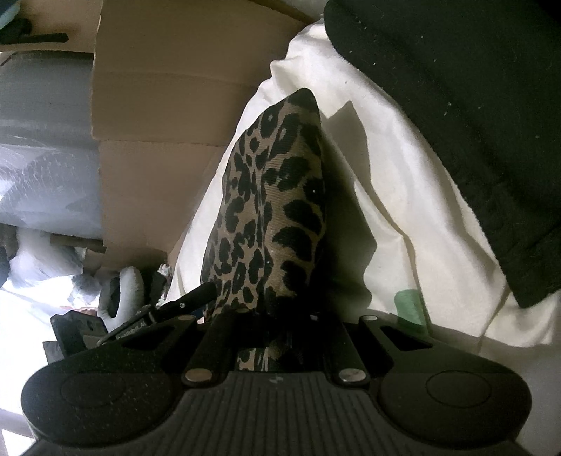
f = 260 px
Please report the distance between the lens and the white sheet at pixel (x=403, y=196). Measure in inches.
4.3
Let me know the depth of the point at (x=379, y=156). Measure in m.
0.122
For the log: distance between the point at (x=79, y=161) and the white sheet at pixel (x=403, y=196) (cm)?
59.5
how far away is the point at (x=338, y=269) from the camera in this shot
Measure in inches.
5.5
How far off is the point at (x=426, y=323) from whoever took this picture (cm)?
9.1
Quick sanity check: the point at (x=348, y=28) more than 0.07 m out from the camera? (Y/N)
Y.
